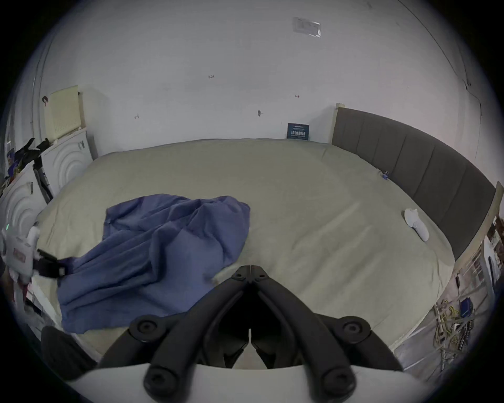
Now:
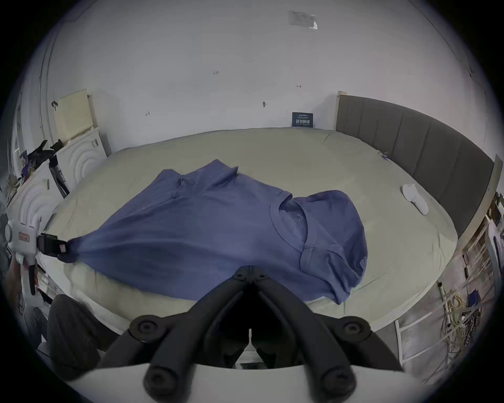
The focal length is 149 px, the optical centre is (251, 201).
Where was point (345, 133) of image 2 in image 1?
[342, 147]
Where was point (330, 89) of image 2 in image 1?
[329, 101]
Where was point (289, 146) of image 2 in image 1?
[287, 162]
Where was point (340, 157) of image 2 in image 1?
[340, 177]
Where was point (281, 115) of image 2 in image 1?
[276, 125]
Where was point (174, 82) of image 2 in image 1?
[167, 84]
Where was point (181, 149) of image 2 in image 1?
[169, 159]
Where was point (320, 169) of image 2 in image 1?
[322, 192]
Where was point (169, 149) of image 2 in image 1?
[156, 158]
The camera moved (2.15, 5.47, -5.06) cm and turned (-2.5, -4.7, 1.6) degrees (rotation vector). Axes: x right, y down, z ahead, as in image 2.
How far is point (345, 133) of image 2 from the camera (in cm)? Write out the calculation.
Same point in image 1: (342, 147)
Lens distortion: too large to triangulate
Depth ≈ 85.0 cm
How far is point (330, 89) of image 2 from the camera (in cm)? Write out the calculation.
Same point in image 1: (329, 101)
Lens distortion: too large to triangulate
Depth ≈ 86.1 cm
